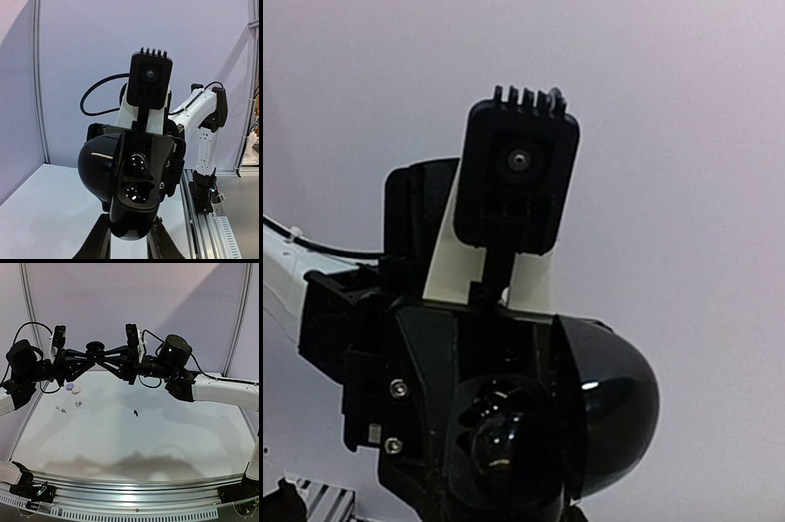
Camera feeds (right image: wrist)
Distance of the point at column 755, row 162 from the lens in centimetres? Return JSON. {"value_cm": 58.0}
i need the depth for the case seen at column 511, row 464
Give it in centimetres. Return JSON. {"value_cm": 7.7}
please estimate depth for the point at column 374, row 436
Give it in centimetres. Return JSON. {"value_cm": 17.6}
